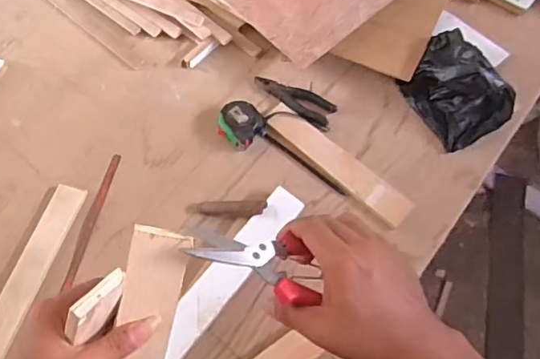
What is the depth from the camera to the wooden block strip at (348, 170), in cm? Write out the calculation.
Opposite edges: (272, 116), (405, 218)
Physical size parallel to the image plane ≈ 26.6 cm
Apparent size = √((405 − 272)² + (218 − 116)²) = 168 px
Focal length ≈ 530 px
Distance from the camera = focal length × physical size / apparent size = 530 × 26.6 / 168 = 83.9 cm
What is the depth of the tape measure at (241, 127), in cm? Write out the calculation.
Opposite edges: (223, 105), (253, 142)
Physical size parallel to the image plane ≈ 7.7 cm
Apparent size = √((253 − 223)² + (142 − 105)²) = 48 px
Distance from the camera = focal length × physical size / apparent size = 530 × 7.7 / 48 = 85.0 cm
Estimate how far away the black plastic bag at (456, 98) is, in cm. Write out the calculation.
Opposite edges: (431, 36), (502, 126)
Physical size parallel to the image plane ≈ 18.7 cm
Apparent size = √((502 − 431)² + (126 − 36)²) = 115 px
Distance from the camera = focal length × physical size / apparent size = 530 × 18.7 / 115 = 86.2 cm
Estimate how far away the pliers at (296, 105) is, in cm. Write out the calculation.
Opposite edges: (254, 78), (328, 122)
Physical size parallel to the image plane ≈ 14.6 cm
Apparent size = √((328 − 254)² + (122 − 78)²) = 86 px
Distance from the camera = focal length × physical size / apparent size = 530 × 14.6 / 86 = 90.0 cm
